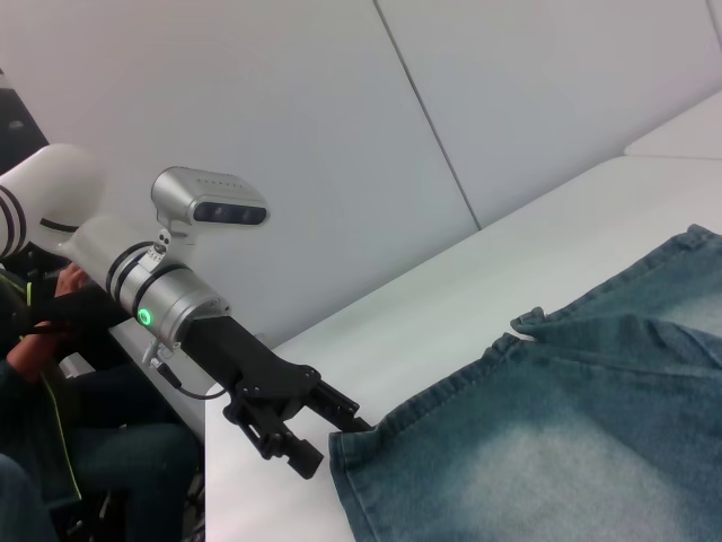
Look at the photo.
Prompt: Report the depth value at pixel (455,60). Roughly is fine.
Response: about 0.82 m

Prompt: How far is pixel (597,350) from where the picture was taken? Roughly is fine.
Response: about 0.46 m

Prompt: Checking: how far is pixel (639,254) from my camera right now? Roughly is fine.
Response: about 0.60 m

